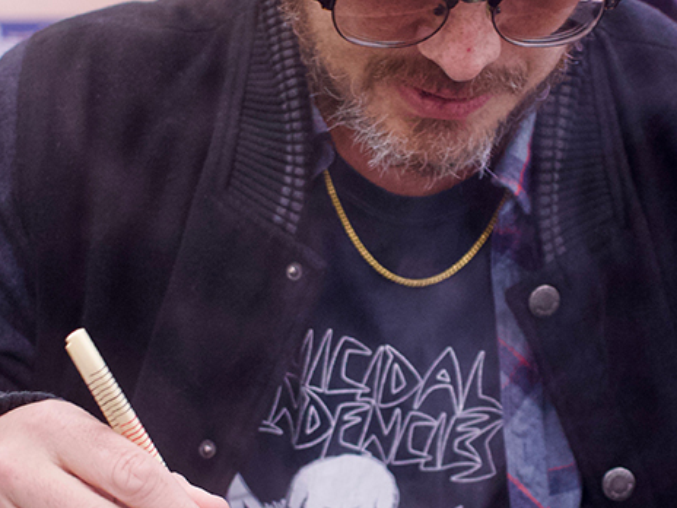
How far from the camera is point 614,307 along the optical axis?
45.0 inches

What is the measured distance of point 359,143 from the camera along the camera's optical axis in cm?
120

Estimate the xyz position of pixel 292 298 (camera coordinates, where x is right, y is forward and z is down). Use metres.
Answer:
(-0.04, 1.13, 0.04)

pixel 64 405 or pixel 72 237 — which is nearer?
pixel 64 405

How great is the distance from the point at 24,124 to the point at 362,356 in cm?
37

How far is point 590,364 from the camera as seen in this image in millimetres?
1116

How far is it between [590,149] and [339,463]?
0.35 metres

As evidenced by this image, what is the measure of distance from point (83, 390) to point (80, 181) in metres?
0.19

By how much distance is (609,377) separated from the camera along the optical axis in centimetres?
112

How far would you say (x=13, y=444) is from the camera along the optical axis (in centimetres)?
79

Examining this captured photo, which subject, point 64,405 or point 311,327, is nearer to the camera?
point 64,405

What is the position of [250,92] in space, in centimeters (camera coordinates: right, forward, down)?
(-8, 120, -14)

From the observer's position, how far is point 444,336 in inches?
46.0

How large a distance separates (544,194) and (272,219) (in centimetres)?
24

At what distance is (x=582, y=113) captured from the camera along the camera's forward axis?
1.19 meters

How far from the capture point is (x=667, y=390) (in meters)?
1.13

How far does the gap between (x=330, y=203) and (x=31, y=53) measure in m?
0.32

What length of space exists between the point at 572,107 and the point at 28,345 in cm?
53

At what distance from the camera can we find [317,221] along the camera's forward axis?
1.18 m

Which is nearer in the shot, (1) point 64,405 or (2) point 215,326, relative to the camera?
(1) point 64,405

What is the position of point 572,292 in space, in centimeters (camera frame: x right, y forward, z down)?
(20, 113, 3)
